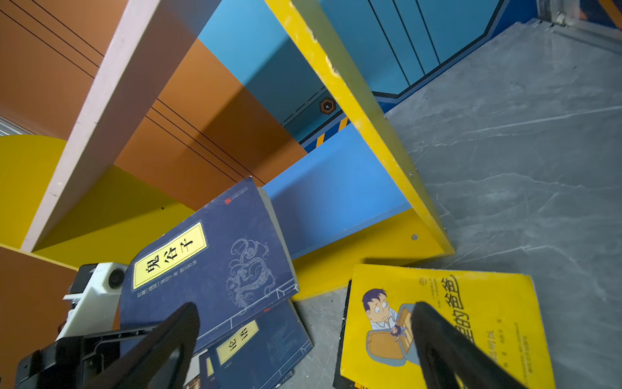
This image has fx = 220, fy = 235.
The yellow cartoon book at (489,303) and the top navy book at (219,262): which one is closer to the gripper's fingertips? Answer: The top navy book.
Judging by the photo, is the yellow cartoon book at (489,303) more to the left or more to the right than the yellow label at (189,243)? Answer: Right.
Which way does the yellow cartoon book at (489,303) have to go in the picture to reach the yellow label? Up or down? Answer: Up.
